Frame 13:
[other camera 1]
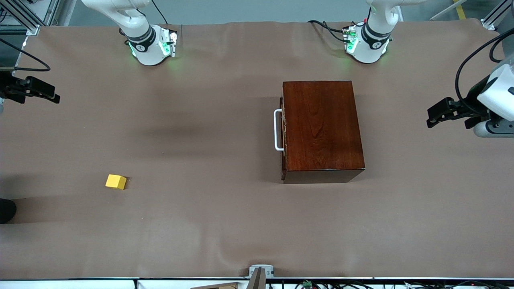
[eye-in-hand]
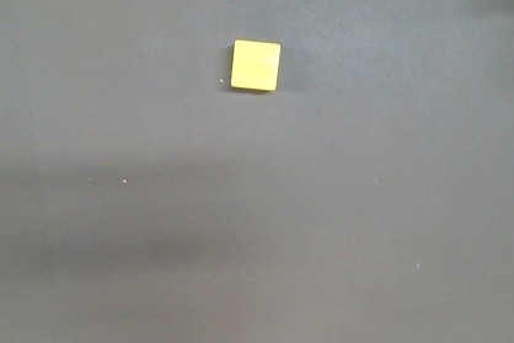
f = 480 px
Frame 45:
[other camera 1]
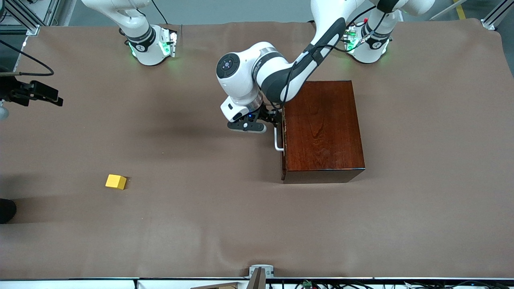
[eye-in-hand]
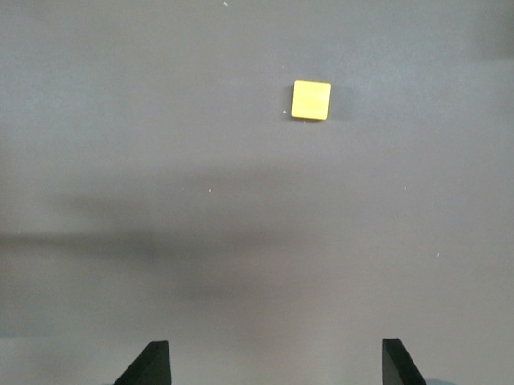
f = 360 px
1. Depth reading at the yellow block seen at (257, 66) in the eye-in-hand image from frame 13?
515 mm
